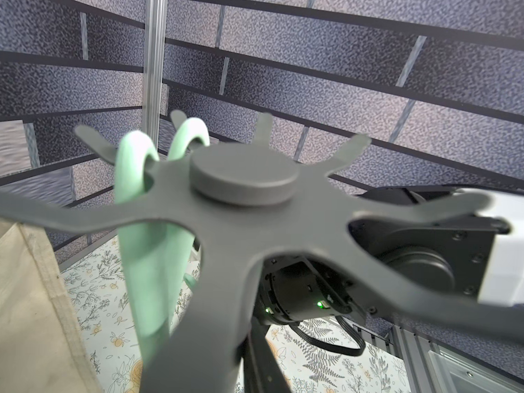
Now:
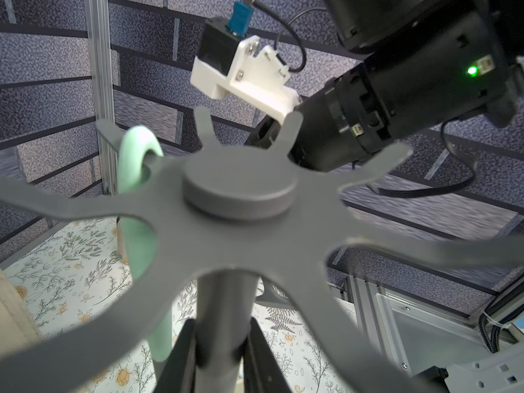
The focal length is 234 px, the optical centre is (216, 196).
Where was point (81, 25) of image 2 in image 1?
[139, 62]
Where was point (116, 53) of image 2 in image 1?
[166, 87]
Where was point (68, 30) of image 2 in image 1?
[128, 66]
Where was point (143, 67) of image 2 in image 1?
[190, 99]
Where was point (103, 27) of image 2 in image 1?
[157, 64]
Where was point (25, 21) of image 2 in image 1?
[95, 58]
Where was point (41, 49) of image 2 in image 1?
[104, 82]
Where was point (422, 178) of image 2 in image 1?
hidden
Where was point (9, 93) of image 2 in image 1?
[73, 119]
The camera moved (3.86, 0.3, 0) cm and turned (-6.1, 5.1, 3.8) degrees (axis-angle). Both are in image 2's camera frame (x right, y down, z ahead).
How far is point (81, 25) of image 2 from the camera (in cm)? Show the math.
Same point in image 1: (139, 62)
Lens distortion: small, but non-square pixels can throw off triangulation
Depth ≈ 50.3 cm
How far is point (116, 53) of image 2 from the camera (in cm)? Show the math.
Same point in image 1: (166, 87)
Lens distortion: small, but non-square pixels can throw off triangulation
Depth ≈ 55.0 cm
